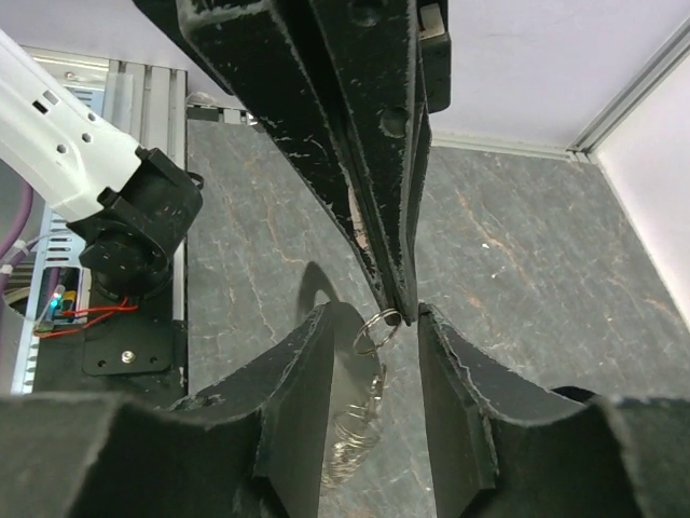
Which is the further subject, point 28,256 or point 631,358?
point 631,358

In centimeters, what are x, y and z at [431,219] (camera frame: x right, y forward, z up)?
(11.8, 62.4, 5.3)

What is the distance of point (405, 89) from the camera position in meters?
0.12

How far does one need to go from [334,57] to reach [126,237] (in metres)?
0.29

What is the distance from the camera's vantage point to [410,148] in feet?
0.44

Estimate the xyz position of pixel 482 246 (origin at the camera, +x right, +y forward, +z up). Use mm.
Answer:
(188, 625, 17)

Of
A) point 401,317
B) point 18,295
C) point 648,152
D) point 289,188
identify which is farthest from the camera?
point 648,152

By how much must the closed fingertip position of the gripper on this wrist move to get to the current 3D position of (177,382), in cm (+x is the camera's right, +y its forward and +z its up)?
(-15.9, 27.9, -9.3)

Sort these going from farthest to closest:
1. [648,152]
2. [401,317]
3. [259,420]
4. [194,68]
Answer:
[648,152]
[194,68]
[401,317]
[259,420]

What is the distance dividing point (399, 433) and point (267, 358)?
0.40 metres

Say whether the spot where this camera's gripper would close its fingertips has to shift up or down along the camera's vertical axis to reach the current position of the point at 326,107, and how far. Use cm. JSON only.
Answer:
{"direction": "up", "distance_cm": 5.7}

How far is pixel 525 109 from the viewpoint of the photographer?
783 mm

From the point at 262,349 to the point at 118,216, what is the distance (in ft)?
0.63

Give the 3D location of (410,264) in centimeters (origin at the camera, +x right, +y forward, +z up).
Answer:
(2.3, 16.1, -0.2)

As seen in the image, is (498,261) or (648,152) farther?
(648,152)

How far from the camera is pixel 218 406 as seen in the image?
73 millimetres

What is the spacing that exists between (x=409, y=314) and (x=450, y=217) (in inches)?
19.37

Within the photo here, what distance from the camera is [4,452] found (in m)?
0.03

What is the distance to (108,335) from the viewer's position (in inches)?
16.71

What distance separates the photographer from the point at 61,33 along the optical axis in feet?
1.88

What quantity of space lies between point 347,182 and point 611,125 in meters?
0.86

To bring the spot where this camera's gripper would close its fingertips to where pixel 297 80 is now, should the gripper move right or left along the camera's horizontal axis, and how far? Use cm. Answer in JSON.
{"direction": "left", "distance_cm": 2.1}

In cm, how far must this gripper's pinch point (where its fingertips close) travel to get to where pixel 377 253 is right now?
1.9

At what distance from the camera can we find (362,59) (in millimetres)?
109

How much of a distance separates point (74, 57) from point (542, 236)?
2.175 ft

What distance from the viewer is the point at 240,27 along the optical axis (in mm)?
100
